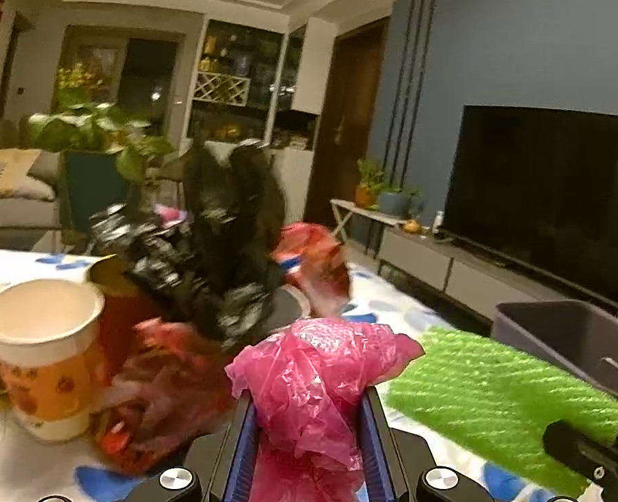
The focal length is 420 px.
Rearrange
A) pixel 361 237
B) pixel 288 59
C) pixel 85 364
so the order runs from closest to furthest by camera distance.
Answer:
pixel 85 364
pixel 361 237
pixel 288 59

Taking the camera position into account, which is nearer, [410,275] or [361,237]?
[410,275]

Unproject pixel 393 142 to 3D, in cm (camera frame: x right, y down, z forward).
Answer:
(70.2, -92.5, 338.7)

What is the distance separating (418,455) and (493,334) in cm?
44.4

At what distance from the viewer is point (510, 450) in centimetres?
19.9

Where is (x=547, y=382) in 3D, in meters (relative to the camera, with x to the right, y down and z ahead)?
(0.135, 0.071, 0.199)

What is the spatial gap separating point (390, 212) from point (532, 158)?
1172mm

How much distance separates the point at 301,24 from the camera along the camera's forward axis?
14.790 feet

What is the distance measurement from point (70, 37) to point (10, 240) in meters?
4.110

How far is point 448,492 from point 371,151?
3760 mm

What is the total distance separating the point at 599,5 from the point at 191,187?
8.272 feet

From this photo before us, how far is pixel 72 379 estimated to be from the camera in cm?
18.5

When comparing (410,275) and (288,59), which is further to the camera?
(288,59)

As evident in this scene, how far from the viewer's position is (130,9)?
13.605 ft

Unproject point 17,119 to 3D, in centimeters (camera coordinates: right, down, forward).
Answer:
(-346.3, -170.2, 393.8)

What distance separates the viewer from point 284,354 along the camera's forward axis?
114mm

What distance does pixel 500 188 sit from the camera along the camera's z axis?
6.987 ft

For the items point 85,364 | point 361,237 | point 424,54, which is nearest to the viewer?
point 85,364

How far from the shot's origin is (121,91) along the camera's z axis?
4505 mm

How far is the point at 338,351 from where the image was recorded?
0.376 ft

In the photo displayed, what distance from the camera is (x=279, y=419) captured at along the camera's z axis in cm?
10.4

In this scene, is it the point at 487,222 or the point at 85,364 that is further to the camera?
the point at 487,222

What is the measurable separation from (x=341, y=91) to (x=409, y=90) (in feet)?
4.239
